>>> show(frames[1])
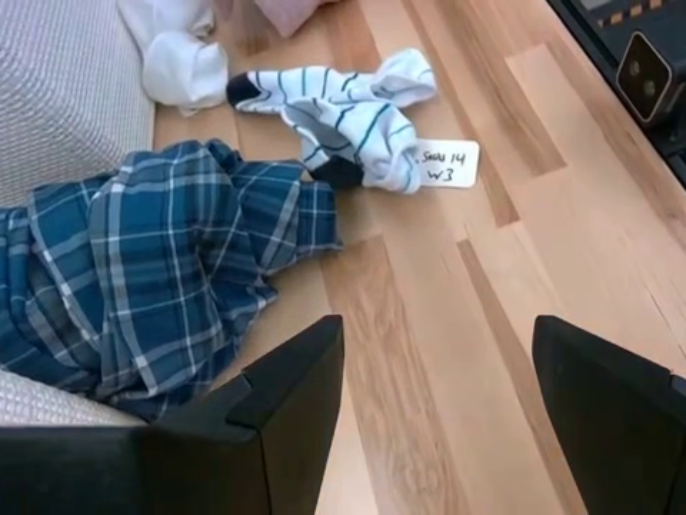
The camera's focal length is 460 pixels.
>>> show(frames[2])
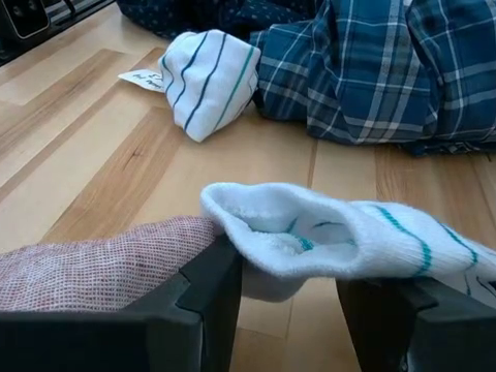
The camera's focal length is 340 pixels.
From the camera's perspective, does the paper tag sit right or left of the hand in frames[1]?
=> right
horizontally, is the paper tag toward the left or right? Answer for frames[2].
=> left
